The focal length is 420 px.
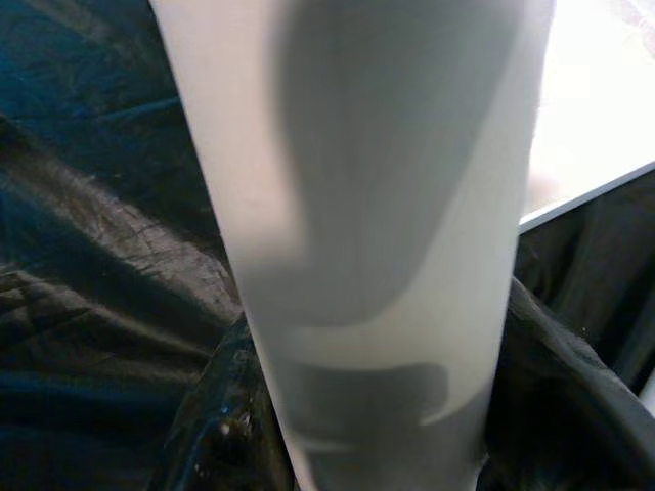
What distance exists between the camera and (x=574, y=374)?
56 millimetres

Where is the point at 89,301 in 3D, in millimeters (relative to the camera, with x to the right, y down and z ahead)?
(-114, 29, 196)

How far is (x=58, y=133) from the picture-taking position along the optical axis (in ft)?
0.717

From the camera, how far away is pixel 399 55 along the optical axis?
47 millimetres

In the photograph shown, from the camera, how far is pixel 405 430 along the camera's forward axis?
6.0cm

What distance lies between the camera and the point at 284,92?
4.9 cm

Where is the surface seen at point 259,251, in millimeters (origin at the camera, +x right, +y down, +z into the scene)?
(-10, 1, 57)

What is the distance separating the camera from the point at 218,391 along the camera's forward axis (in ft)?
0.198

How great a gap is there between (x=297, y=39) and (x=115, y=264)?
0.633 ft

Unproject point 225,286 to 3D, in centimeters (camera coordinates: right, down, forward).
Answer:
(-5.5, 2.5, 21.8)

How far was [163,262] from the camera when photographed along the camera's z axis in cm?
21.2

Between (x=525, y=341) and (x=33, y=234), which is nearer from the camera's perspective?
(x=525, y=341)

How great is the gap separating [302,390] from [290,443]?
0.012 m

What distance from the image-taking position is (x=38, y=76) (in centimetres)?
22.6

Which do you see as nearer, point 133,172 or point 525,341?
point 525,341

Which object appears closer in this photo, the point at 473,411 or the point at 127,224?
the point at 473,411

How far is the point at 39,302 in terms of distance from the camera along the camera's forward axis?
189 mm

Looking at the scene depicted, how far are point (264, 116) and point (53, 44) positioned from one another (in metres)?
0.256

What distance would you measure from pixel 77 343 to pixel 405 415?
0.598 feet

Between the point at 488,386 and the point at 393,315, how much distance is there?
0.022 m

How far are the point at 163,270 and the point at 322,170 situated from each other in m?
0.180
